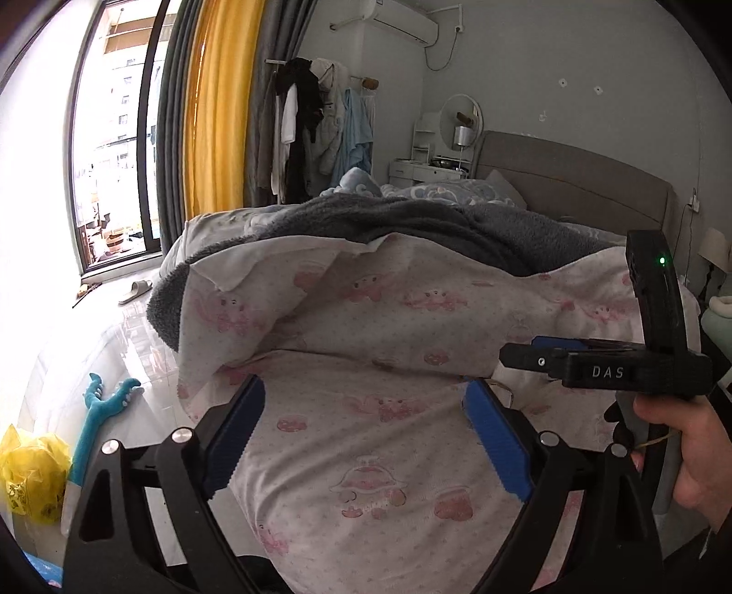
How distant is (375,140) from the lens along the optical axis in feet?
7.11

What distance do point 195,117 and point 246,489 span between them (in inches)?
74.22

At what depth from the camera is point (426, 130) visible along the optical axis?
7.383 ft

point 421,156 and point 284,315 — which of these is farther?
point 421,156

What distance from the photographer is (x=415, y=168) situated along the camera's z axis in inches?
86.45

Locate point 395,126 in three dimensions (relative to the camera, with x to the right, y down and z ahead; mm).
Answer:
(292, -1617, 2213)

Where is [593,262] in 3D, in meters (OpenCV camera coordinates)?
(0.320, -0.057, 0.292)

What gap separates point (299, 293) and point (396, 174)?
7.888ft

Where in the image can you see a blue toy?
[103, 411]

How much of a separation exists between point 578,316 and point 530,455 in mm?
342

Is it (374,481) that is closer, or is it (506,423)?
(506,423)

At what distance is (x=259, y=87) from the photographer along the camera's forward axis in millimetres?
1318

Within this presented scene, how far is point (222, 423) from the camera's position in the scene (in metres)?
0.08

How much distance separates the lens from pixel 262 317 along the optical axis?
0.26 m

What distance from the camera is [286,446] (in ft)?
0.71

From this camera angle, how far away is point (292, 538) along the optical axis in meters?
0.16

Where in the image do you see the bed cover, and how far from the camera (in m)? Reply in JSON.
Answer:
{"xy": [366, 434], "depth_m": 0.229}

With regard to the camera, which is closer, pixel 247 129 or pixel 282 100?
pixel 282 100

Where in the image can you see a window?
(115, 151)

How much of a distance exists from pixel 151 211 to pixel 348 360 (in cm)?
206.8
